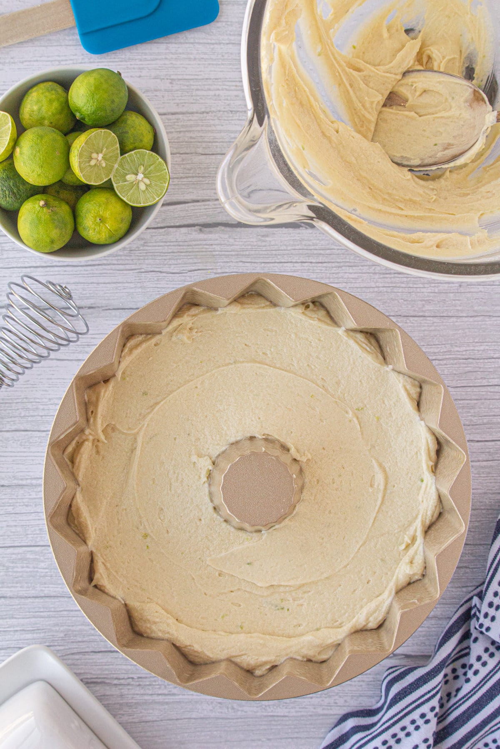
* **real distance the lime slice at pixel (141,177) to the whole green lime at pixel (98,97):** 5.4 cm
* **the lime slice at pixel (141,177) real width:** 3.6 cm
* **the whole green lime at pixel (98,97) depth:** 51.0 cm
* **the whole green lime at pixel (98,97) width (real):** 3.6 cm
